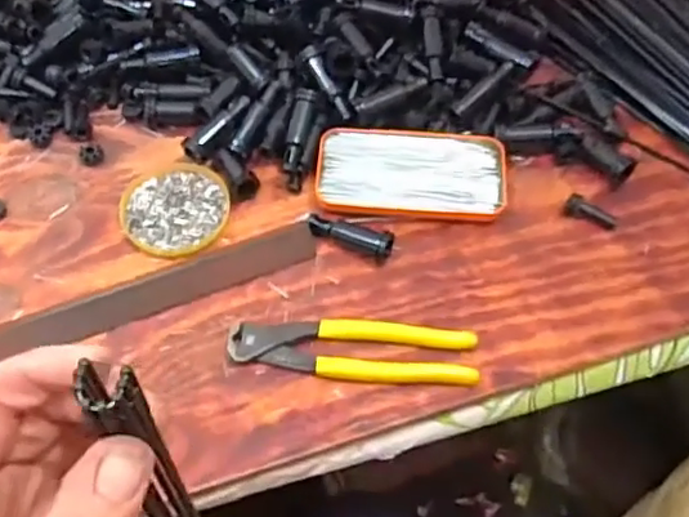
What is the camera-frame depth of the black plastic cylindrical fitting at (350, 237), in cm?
55.4
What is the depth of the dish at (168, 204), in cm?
58.4
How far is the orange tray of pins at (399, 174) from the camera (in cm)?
58.6
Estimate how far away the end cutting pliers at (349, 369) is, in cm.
50.5
